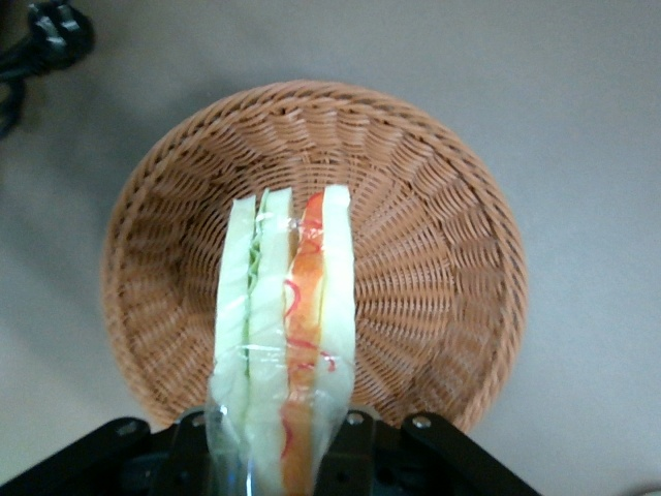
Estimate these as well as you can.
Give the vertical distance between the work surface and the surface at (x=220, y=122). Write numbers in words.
fifty-five millimetres
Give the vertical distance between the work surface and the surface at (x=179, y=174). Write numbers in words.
forty-five millimetres
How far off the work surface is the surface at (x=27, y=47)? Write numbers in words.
nineteen millimetres
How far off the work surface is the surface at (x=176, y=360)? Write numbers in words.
thirty millimetres
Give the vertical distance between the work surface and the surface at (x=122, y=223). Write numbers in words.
fifty-eight millimetres
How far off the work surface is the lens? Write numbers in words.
three hundred fifteen millimetres
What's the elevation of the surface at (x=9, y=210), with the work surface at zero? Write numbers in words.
zero millimetres
